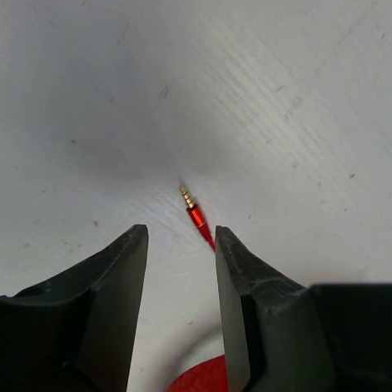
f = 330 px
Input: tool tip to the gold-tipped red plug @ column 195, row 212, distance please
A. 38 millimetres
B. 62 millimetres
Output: A
